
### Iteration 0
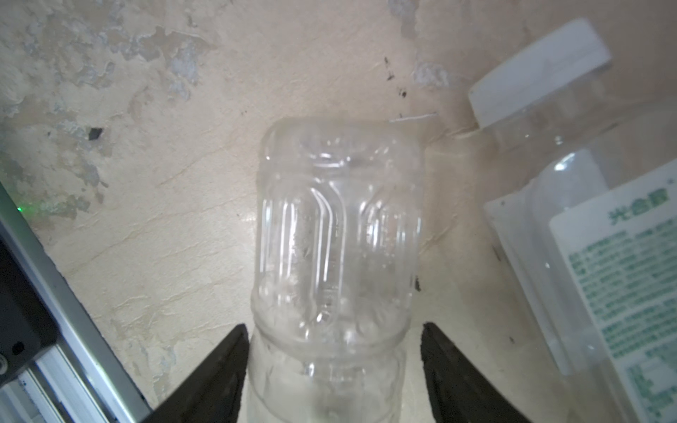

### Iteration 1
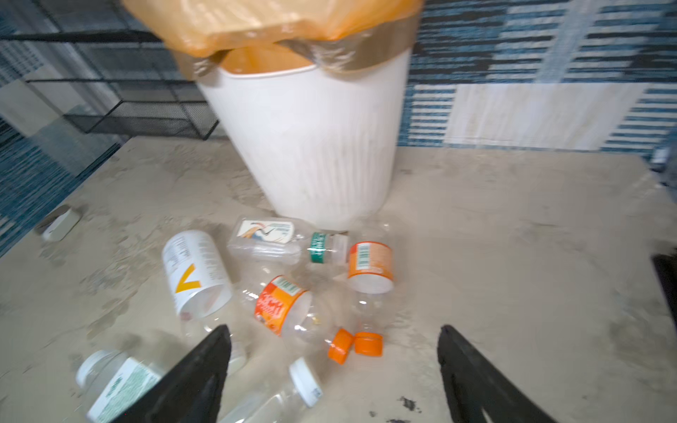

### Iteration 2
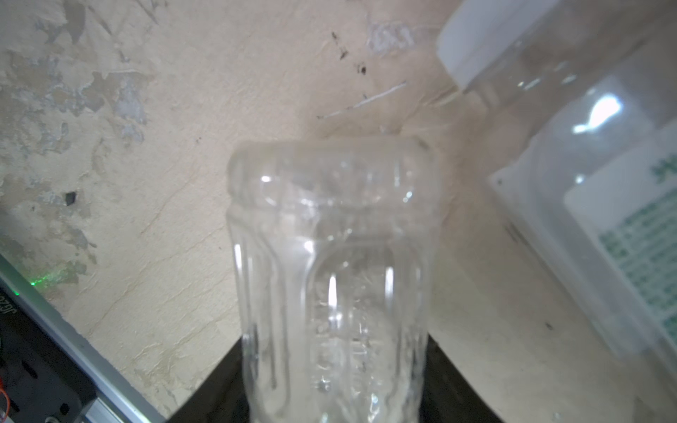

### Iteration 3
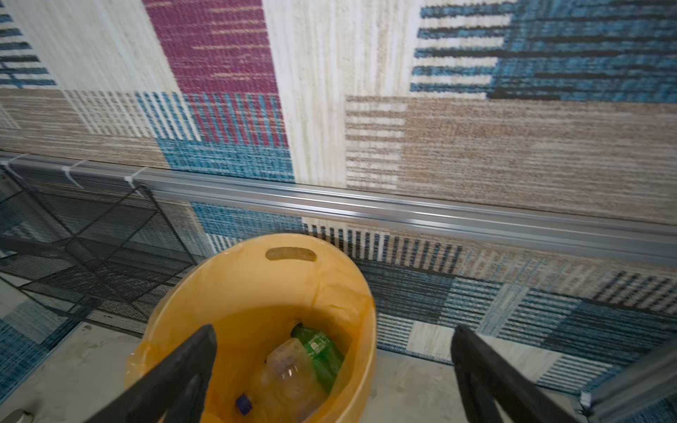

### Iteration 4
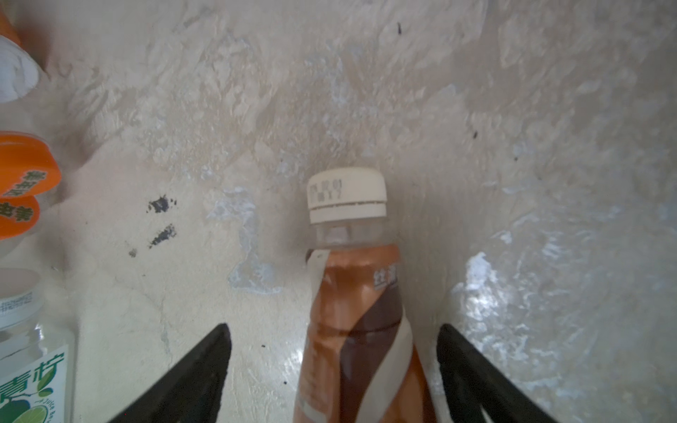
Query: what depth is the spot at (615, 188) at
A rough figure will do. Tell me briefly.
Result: 4 in or so.
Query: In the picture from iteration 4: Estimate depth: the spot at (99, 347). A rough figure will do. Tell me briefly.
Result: 7 in.
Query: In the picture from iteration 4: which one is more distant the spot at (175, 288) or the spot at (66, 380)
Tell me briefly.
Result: The spot at (66, 380).
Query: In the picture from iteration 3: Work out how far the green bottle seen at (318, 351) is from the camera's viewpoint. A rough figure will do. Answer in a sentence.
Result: That's 17 in.
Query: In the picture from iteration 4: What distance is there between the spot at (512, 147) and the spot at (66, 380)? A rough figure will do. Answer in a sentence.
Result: They're about 12 in apart.
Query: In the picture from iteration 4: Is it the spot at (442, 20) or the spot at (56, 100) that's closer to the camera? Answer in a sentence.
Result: Pretty sure it's the spot at (442, 20).
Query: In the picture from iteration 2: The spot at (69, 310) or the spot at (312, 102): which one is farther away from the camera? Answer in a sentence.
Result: The spot at (69, 310) lies farther out.
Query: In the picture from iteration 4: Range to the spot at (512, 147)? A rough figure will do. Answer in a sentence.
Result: The camera is 4 in from the spot at (512, 147).
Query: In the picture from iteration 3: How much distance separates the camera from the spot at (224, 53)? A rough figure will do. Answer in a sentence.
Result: I'd say 10 in.
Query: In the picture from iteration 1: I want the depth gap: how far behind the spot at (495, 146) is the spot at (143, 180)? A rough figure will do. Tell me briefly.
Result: Roughly 3 in.
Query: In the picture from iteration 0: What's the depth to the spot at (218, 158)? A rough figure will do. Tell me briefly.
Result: Depth: 5 in.
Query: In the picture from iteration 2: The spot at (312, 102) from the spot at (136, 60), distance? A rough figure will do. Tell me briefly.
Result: ~4 in
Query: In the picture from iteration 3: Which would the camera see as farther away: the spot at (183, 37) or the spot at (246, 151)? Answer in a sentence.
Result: That would be the spot at (246, 151).
